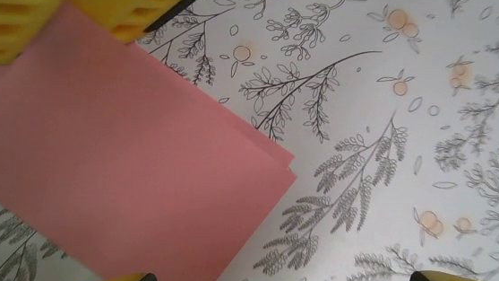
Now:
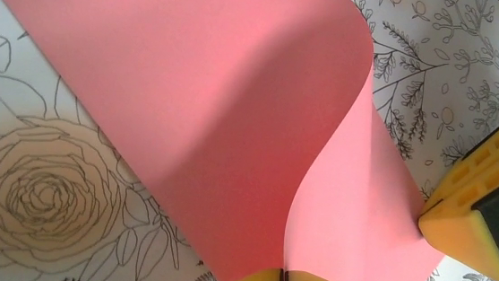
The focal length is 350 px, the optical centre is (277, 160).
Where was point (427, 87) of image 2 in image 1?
[210, 35]
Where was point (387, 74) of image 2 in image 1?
[158, 38]
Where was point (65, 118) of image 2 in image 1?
out of view
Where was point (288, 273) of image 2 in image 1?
on the gripper
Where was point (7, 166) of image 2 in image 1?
out of view
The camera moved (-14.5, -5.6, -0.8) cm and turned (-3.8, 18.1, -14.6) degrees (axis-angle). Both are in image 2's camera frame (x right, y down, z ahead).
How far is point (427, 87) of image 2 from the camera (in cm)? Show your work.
In image 1: (210, 35)
Lens distortion: small
Corrected for the turn = (210, 35) rotated by (3.8, -18.1, 14.6) degrees = (125, -37)
Disparity in x = 125 - 427 = -302 px
Pixels from centre = 125 - 277 = -152 px
Depth = (focal length * move right - pixels from centre * move ahead) / disparity = (350 * (-14.5) - (-152) * (-0.8)) / (-302) = (-5075 - 121.6) / (-302) = -5196.6 / (-302) = 17.2 cm
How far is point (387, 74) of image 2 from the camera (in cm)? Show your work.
In image 1: (158, 38)
Lens distortion: small
Corrected for the turn = (158, 38) rotated by (3.8, -18.1, 14.6) degrees = (58, -59)
Disparity in x = 58 - 387 = -329 px
Pixels from centre = 58 - 277 = -219 px
Depth = (focal length * move right - pixels from centre * move ahead) / disparity = (350 * (-14.5) - (-219) * (-0.8)) / (-329) = (-5075 - 175.2) / (-329) = -5250.2 / (-329) = 16.0 cm
